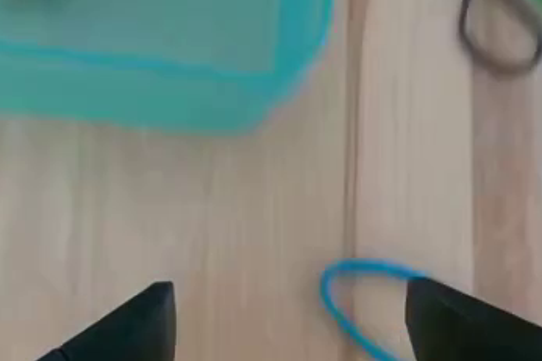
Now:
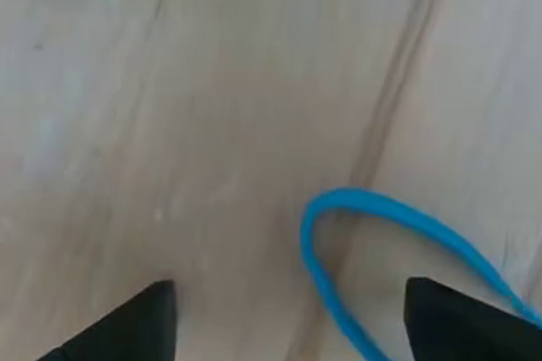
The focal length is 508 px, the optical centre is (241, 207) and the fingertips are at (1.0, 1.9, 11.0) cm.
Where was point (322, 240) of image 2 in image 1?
[337, 298]
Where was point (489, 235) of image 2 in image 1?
[439, 267]
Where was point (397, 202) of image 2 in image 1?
[376, 260]
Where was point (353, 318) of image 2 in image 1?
[372, 342]
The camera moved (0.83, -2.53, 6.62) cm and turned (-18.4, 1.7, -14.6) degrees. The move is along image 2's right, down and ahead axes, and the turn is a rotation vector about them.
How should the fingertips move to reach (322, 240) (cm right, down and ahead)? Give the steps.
Same point in image 1: (337, 298)
Lens distortion: small
Corrected for the turn = (337, 298) rotated by (18.4, -1.7, 14.6) degrees = (315, 154)
Disparity in y = 154 - 240 = -86 px
Pixels from centre = 154 - 207 = -53 px
Depth = (focal length × move down - pixels from centre × move ahead) / disparity = (508 × (-2.53) - (-53) × 6.62) / (-86) = (-1285.24 - (-350.86)) / (-86) = -934.38 / (-86) = 10.9 cm
Right of the camera = (x - centre x) × depth / focal length = (322 - 241) × 10.9 / 508 = 1.7 cm
Down from the camera = (y - centre y) × depth / focal length = (240 - 207) × 10.9 / 508 = 0.7 cm
Offset = (right, down, depth) - fingertips = (1.7, 0.7, 10.9) - (1.0, 1.9, 11.0) = (0.7, -1.2, -0.1) cm
If I closed now, would that point be between the fingertips? maybe
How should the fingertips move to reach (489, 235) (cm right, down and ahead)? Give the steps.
Same point in image 1: (439, 267)
Lens distortion: small
Corrected for the turn = (439, 267) rotated by (18.4, -1.7, 14.6) degrees = (421, 150)
Disparity in y = 150 - 235 = -85 px
Pixels from centre = 150 - 207 = -57 px
Depth = (focal length × move down - pixels from centre × move ahead) / disparity = (508 × (-2.53) - (-57) × 6.62) / (-85) = (-1285.24 - (-377.34)) / (-85) = -907.9 / (-85) = 10.7 cm
Right of the camera = (x - centre x) × depth / focal length = (489 - 241) × 10.7 / 508 = 5.2 cm
Down from the camera = (y - centre y) × depth / focal length = (235 - 207) × 10.7 / 508 = 0.6 cm
Offset = (right, down, depth) - fingertips = (5.2, 0.6, 10.7) - (1.0, 1.9, 11.0) = (4.2, -1.3, -0.3) cm
If I closed now, would that point be between the fingertips? maybe
